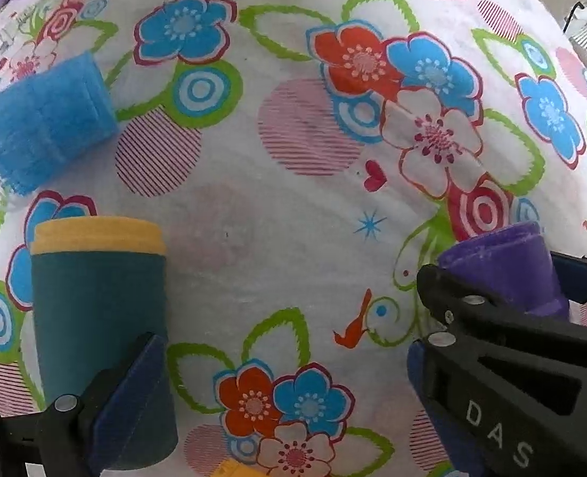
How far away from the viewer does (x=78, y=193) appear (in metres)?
0.17

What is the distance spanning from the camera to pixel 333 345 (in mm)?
158

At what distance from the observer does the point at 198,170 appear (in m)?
0.17

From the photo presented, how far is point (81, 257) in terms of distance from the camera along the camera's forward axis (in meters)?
0.10

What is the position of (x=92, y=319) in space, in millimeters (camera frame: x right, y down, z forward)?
(-77, 31, 106)

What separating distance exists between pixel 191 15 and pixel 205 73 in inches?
2.48

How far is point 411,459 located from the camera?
149 mm

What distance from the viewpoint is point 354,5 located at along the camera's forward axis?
7.69 inches

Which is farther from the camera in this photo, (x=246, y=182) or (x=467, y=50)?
(x=467, y=50)

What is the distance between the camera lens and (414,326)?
0.16 meters

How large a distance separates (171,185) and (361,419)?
163 millimetres

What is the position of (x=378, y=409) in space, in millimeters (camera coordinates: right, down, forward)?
(46, 91, 154)

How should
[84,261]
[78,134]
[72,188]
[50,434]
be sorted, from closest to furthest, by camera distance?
[50,434] → [84,261] → [78,134] → [72,188]

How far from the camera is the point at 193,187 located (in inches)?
6.62

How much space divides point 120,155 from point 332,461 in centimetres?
21.3

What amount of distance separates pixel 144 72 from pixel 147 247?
132 millimetres

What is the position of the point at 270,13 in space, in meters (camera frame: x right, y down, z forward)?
(-0.015, -0.159, 0.190)

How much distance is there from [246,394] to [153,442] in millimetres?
55

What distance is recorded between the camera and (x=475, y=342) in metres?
0.07

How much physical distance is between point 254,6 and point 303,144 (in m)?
0.12

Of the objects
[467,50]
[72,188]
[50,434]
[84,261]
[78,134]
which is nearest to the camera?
[50,434]

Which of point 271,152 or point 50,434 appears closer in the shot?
point 50,434
